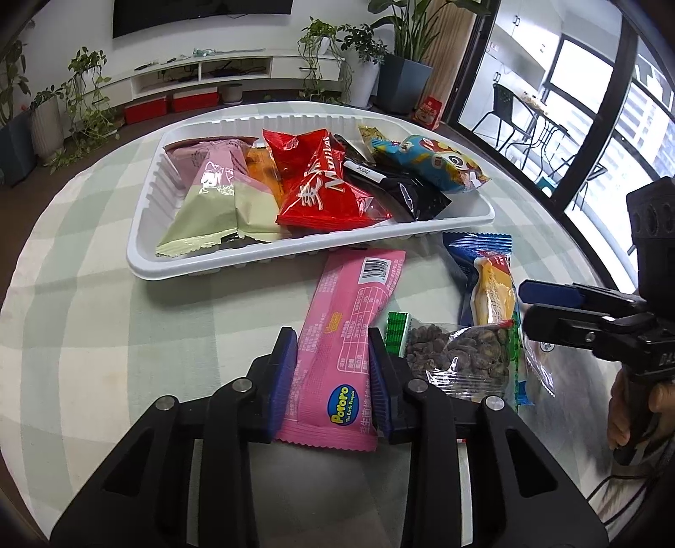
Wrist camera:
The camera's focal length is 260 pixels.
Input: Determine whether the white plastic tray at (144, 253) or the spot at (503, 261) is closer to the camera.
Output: the white plastic tray at (144, 253)
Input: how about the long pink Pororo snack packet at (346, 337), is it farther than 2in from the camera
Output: yes
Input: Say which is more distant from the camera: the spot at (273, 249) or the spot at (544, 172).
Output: the spot at (544, 172)
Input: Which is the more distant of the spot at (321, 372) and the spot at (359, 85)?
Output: the spot at (359, 85)
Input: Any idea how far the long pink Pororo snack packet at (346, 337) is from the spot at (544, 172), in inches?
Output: ~129.3in
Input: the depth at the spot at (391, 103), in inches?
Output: ~70.9in
